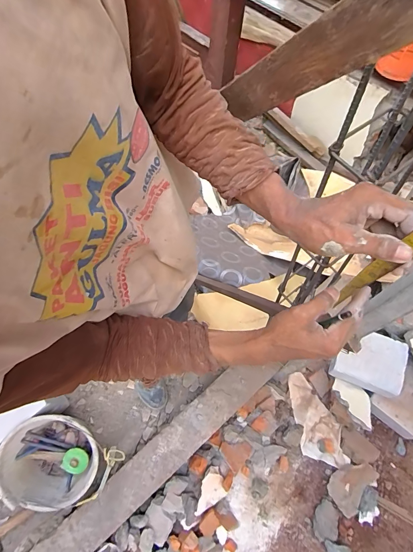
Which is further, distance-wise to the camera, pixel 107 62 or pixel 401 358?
pixel 401 358

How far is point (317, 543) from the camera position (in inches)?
41.16

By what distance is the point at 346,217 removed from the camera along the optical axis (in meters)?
0.303

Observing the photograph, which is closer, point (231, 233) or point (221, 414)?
point (221, 414)

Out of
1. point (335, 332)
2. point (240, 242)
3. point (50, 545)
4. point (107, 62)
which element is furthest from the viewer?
point (240, 242)

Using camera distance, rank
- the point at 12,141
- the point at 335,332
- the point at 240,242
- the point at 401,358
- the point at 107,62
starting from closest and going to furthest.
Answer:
the point at 12,141
the point at 107,62
the point at 335,332
the point at 401,358
the point at 240,242

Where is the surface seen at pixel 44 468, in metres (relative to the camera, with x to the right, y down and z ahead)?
(-0.576, 0.682, 1.119)

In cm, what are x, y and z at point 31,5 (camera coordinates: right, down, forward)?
(-9.4, -14.4, 16.8)

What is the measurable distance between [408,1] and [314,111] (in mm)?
1480

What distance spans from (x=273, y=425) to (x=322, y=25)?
1.206 meters

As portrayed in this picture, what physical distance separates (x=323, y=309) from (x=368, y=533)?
1.146 m

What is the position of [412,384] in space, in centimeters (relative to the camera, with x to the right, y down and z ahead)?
(78.2, 40.9, 119.4)

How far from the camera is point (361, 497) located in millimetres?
1093

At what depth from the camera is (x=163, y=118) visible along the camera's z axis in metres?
0.364

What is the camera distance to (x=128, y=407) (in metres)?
1.276

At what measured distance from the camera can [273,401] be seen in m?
1.276

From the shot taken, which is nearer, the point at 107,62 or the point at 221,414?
the point at 107,62

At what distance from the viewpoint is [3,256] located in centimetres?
20.9

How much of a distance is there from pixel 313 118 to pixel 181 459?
5.165 ft

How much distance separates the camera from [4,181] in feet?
0.617

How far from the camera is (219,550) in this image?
1063mm

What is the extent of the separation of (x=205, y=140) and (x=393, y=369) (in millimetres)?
1149

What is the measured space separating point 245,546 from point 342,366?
69.6 cm
